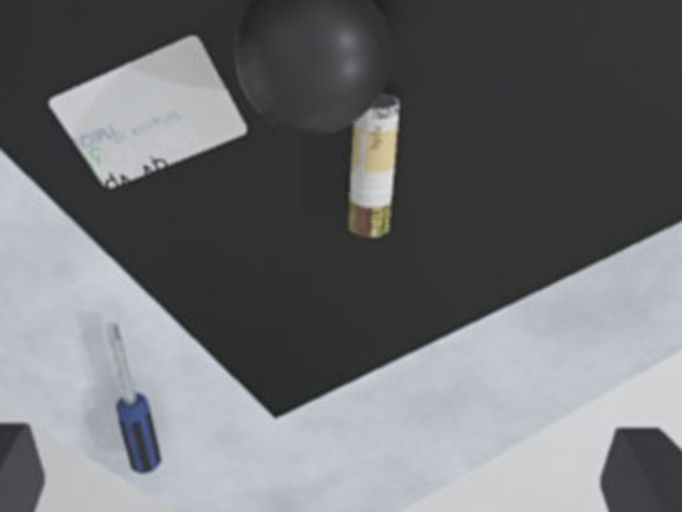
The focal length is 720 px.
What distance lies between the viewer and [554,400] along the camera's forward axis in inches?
18.15

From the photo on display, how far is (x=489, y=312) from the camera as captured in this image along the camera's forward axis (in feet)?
1.388

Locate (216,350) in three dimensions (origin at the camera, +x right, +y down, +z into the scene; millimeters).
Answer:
(-77, 58, 447)

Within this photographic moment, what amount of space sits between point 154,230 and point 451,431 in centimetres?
23.4

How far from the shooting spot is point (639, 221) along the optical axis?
38.6 centimetres

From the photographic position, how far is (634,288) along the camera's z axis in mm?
411

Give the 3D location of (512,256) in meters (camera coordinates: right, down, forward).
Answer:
(0.095, 0.000, 0.401)

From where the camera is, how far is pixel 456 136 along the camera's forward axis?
14.28 inches

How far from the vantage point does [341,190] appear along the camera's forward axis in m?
0.382

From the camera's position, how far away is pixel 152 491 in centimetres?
52.6

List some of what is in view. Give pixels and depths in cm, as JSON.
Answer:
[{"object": "battery", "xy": [373, 167], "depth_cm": 35.1}, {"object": "card", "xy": [151, 113], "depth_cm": 36.1}, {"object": "screwdriver", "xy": [132, 411], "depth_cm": 45.4}]

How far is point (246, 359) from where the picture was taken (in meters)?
0.450
